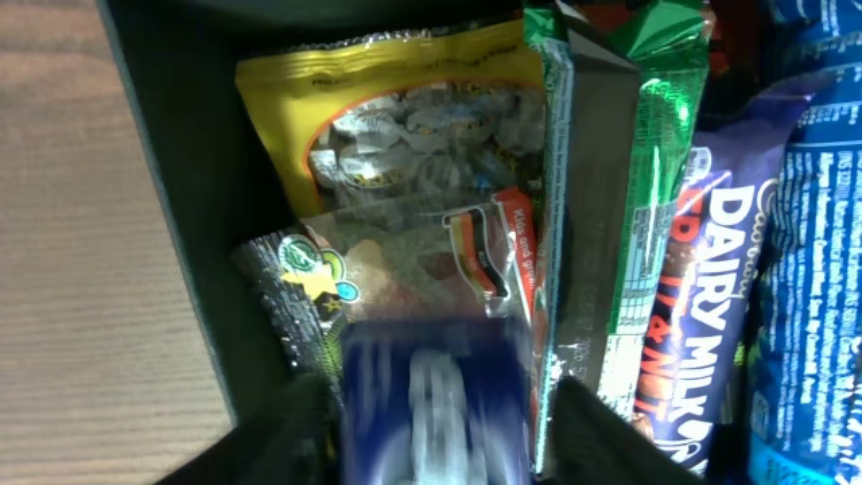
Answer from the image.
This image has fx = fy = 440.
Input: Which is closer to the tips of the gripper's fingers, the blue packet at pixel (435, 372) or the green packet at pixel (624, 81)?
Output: The blue packet.
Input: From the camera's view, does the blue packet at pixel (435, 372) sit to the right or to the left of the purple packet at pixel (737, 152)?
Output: Left.
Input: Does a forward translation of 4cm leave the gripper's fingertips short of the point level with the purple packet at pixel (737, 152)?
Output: No.
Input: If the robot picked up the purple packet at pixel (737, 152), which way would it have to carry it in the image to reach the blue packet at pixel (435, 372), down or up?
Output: Down.
